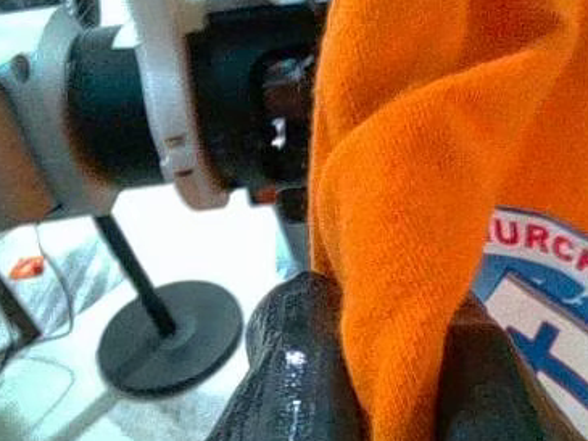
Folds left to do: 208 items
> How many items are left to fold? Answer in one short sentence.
There are 208 items left to fold.
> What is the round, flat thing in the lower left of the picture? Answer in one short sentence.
It is the base of a stand with a pole rising from it.
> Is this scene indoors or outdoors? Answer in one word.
Indoors
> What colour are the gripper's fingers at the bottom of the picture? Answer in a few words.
Shiny black
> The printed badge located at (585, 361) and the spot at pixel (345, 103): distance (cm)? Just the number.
8.9
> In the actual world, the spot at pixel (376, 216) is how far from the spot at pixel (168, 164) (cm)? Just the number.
13.4
